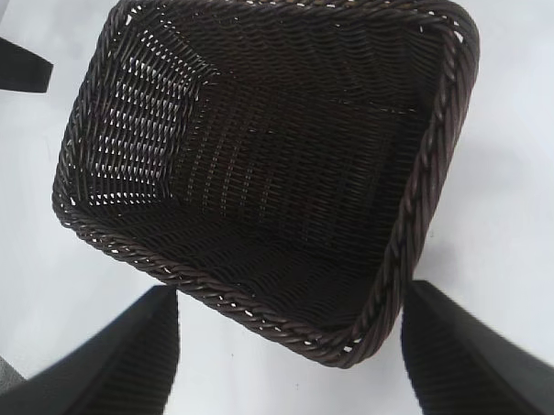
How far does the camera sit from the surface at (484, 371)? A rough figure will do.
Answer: Around 8 cm.
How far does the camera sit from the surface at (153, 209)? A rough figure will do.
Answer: Around 41 cm.
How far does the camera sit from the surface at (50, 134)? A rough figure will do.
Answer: Around 57 cm.
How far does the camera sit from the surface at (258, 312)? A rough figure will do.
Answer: Around 26 cm.
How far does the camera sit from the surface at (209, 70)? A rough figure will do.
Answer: Around 43 cm.
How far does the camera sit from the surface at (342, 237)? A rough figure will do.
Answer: Around 34 cm.
